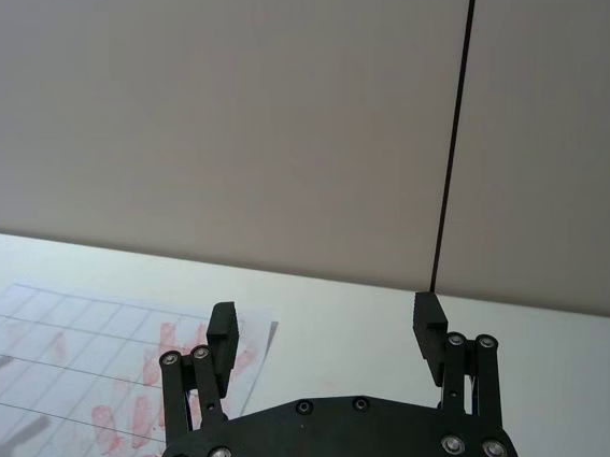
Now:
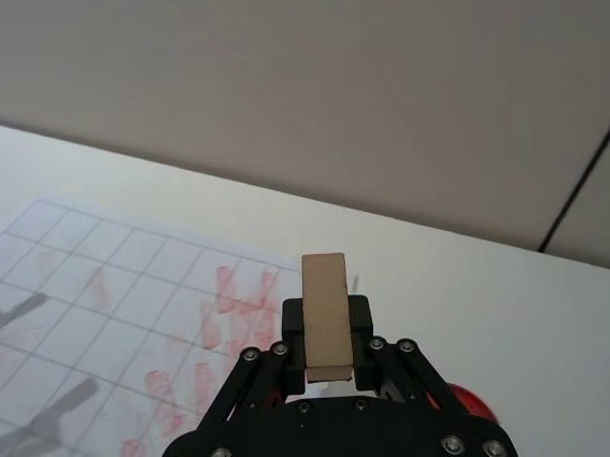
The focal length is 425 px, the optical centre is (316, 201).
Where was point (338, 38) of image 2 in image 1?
[246, 143]
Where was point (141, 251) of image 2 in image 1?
[98, 316]
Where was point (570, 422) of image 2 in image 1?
hidden
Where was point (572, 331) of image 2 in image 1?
hidden
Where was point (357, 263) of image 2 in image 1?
[275, 312]
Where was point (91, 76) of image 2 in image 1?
[69, 186]
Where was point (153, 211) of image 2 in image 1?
[111, 286]
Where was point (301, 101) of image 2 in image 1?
[227, 191]
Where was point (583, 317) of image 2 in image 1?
hidden
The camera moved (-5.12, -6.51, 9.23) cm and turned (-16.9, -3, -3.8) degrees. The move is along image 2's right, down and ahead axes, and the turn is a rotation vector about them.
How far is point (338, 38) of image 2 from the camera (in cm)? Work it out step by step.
Same point in image 1: (246, 143)
Lens distortion: small
Without the rotation = (246, 143) rotated by (16.9, 3, 3.8) degrees = (272, 2)
Disparity in x = 272 − 338 = -66 px
Pixels from centre = 272 − 316 = -44 px
Depth = (focal length × move right − pixels from centre × move ahead) / disparity = (425 × (-5.12) − (-44) × 9.23) / (-66) = (-2176 − (-406.12)) / (-66) = -1769.88 / (-66) = 26.8 cm
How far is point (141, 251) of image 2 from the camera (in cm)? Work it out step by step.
Same point in image 1: (98, 316)
Lens distortion: small
Without the rotation = (98, 316) rotated by (16.9, 3, 3.8) degrees = (129, 174)
Disparity in y = 174 − 251 = -77 px
Pixels from centre = 174 − 201 = -27 px
Depth = (focal length × move down − pixels from centre × move ahead) / disparity = (425 × (-6.51) − (-27) × 9.23) / (-77) = (-2766.75 − (-249.21)) / (-77) = -2517.54 / (-77) = 32.7 cm
